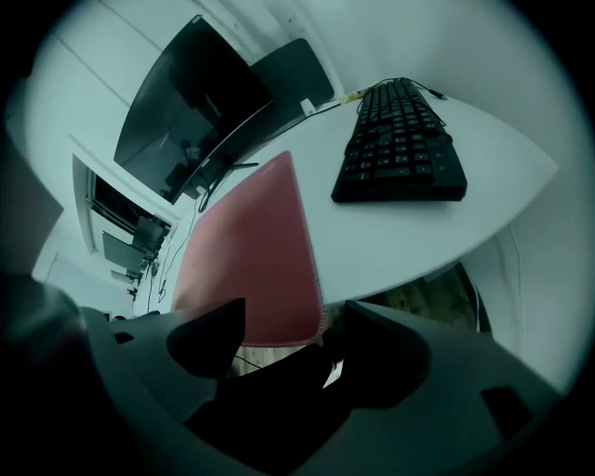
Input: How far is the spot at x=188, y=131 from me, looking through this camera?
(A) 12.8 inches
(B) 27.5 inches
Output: (A) 12.8 inches
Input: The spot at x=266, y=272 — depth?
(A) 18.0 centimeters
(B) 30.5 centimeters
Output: (A) 18.0 centimeters
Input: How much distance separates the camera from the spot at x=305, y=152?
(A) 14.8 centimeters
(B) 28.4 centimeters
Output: (B) 28.4 centimeters
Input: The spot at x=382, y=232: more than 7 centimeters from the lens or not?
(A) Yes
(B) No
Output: (A) Yes
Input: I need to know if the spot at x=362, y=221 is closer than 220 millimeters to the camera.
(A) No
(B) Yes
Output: (B) Yes
